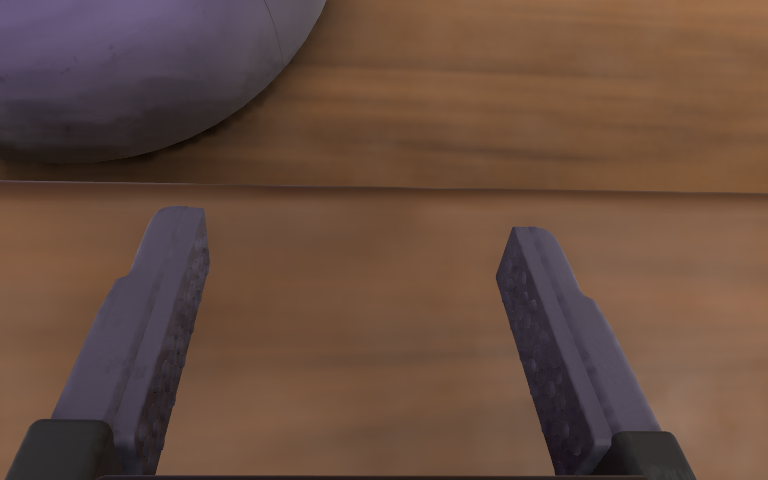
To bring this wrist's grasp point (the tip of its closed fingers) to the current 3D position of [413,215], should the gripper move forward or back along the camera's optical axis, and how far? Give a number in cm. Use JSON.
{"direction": "forward", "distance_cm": 4.0}

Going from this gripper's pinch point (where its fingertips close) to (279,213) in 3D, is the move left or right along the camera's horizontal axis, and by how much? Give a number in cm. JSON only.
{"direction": "left", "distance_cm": 2.5}

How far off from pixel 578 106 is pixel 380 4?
7.58 inches

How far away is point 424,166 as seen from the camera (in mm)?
475

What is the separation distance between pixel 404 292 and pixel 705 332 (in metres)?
0.10

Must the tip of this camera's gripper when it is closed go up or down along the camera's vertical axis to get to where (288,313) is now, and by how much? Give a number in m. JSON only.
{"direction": "down", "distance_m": 0.021}

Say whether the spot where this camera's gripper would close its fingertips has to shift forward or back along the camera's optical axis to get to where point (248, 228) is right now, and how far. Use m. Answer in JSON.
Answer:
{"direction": "forward", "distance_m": 0.034}

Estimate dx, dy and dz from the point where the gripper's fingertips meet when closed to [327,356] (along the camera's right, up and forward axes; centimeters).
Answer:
(-1.1, -3.4, 3.8)

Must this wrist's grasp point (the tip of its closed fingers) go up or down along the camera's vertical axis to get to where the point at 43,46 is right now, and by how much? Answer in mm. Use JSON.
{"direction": "up", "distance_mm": 90}

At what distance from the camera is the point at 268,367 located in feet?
0.55

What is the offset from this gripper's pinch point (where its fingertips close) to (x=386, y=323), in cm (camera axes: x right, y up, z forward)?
(0.6, -2.4, 4.0)

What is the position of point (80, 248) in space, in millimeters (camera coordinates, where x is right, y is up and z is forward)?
(-86, -2, 159)

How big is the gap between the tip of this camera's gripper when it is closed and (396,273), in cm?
4.2

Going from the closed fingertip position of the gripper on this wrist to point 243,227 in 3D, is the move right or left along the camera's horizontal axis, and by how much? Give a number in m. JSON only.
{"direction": "left", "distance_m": 0.036}

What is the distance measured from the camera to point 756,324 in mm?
186

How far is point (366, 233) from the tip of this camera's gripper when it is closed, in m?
0.04

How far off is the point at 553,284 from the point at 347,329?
0.07 metres

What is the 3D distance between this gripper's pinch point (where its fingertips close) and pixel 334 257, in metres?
0.04

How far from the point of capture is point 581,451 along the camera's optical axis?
0.09m

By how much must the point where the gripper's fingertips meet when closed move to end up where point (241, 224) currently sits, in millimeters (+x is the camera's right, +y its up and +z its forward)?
(-36, 5, 34)
